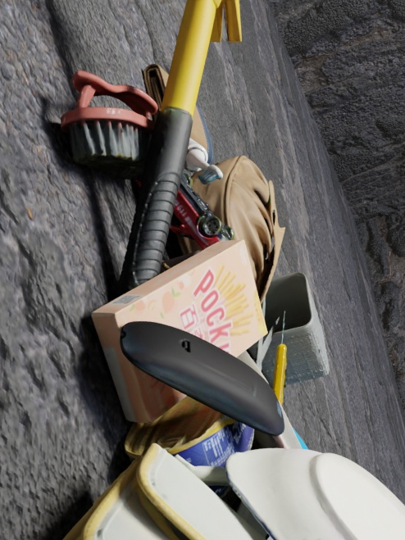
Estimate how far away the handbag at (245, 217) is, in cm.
81.1
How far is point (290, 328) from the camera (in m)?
0.89
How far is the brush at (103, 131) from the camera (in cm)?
60.7
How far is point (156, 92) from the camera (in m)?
0.85
